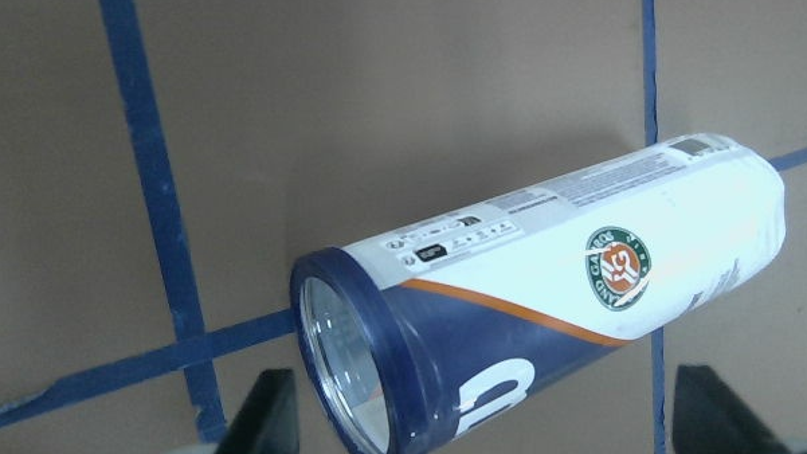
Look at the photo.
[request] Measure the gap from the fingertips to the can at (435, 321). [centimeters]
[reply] 3.0 centimeters.
